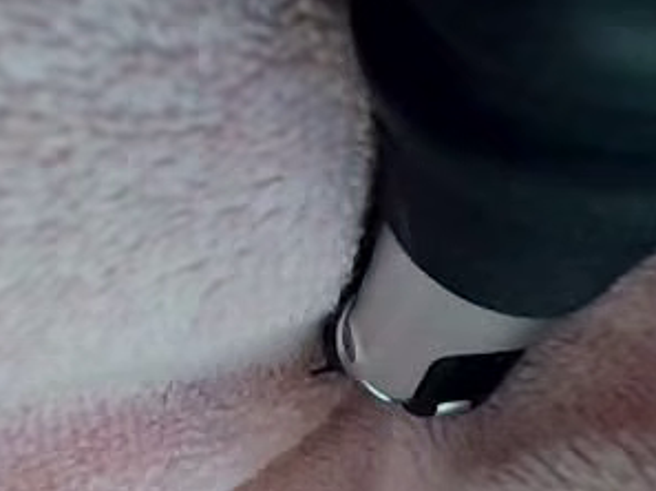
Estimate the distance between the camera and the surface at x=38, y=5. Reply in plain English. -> Its depth is about 6.6 cm.
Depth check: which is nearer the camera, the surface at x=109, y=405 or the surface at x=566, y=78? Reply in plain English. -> The surface at x=566, y=78, it seems.
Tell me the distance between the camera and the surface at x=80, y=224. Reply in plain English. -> It's about 7.9 cm away.
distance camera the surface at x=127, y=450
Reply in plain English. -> It's roughly 9.3 cm from the lens.
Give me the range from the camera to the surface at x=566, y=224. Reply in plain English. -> It's 6.9 cm away.
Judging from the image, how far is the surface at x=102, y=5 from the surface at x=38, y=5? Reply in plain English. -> My estimate is 0.6 cm.
